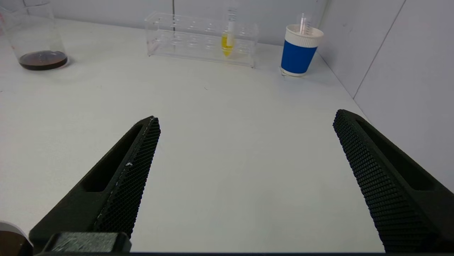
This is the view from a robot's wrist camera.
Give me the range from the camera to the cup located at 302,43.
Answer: Roughly 45.6 centimeters from the viewpoint.
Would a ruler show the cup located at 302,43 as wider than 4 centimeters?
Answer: Yes.
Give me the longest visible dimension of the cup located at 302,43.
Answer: That's around 8.8 centimeters.
